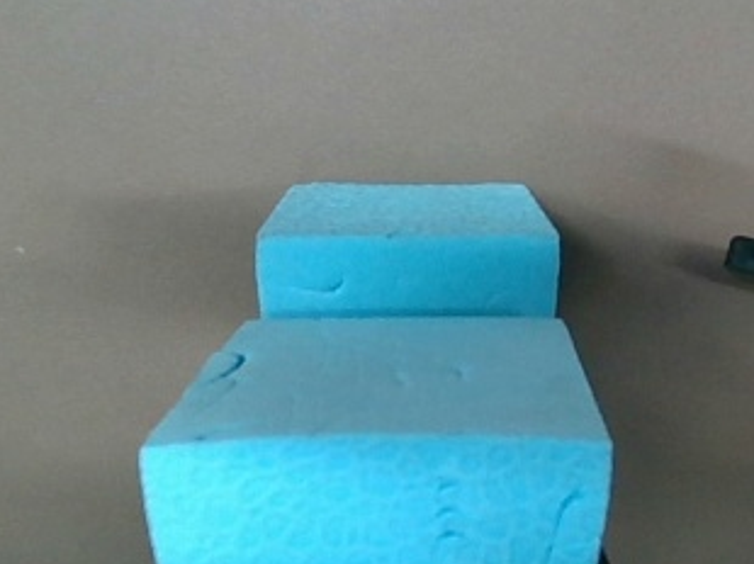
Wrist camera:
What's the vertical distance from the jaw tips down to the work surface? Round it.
About 8 cm

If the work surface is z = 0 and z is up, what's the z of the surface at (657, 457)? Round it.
About 0 cm

